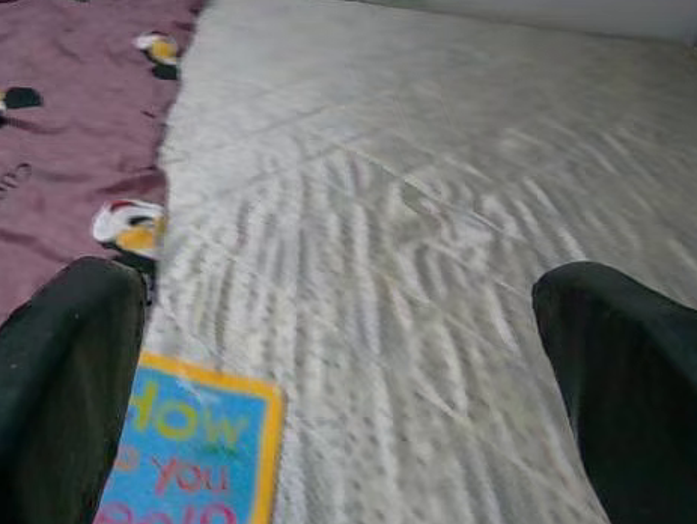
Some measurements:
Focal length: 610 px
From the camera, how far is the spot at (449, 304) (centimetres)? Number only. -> 61.4
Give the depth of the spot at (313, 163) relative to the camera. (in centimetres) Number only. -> 78.6
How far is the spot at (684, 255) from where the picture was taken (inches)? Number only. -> 30.6
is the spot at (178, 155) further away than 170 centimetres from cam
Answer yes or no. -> no
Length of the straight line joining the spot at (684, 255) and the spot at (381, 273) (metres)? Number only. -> 0.396
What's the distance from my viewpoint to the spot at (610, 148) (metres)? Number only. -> 0.987
